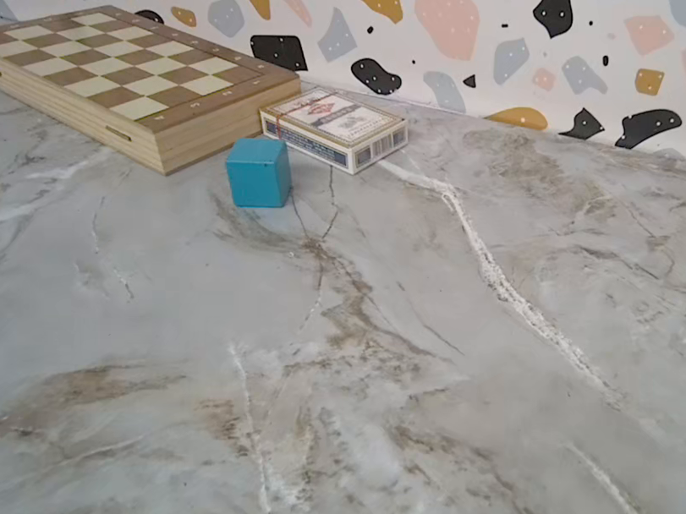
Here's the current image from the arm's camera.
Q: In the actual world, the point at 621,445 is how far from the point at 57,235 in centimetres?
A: 31.6
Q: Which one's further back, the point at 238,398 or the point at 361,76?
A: point at 361,76
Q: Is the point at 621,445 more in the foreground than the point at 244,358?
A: yes
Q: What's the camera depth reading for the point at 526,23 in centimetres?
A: 44.8
